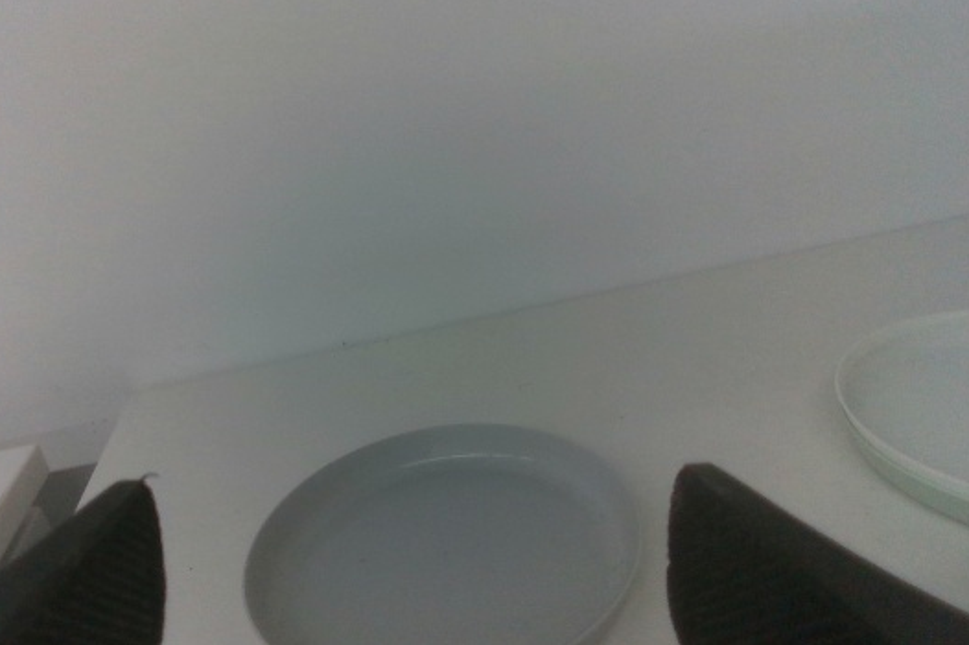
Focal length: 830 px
Depth-wise, along the approach, the grey bowl at <443, 540> lies in front of the fingers by 25 cm.
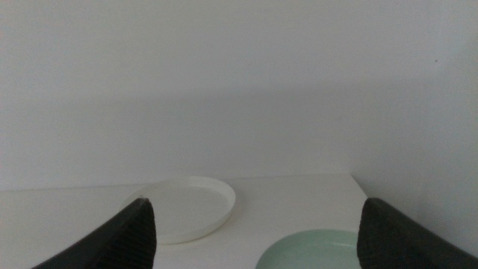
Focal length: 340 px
Depth-wise, along the approach, the green bowl at <314, 250> lies in front of the fingers by 27 cm.
